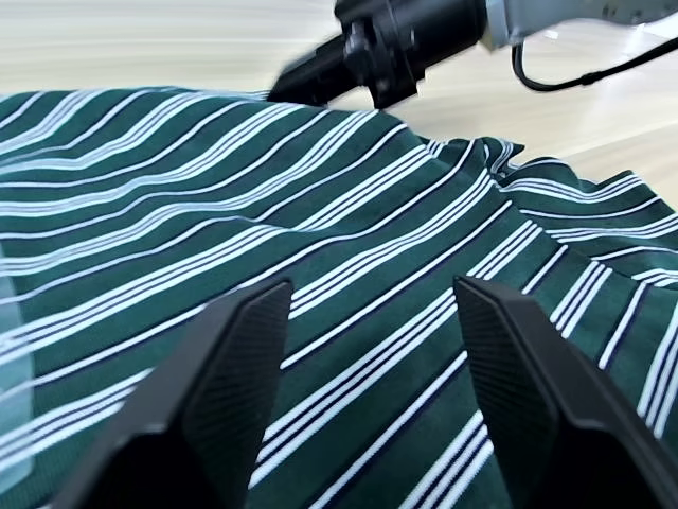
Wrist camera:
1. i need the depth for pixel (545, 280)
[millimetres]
Around 181 mm.
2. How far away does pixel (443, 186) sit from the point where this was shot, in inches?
Around 8.4 in.
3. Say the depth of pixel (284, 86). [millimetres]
Around 225 mm.
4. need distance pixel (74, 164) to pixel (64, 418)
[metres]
Around 0.155 m.
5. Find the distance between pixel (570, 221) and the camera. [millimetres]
Around 227 mm.
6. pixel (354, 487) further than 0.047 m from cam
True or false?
True.
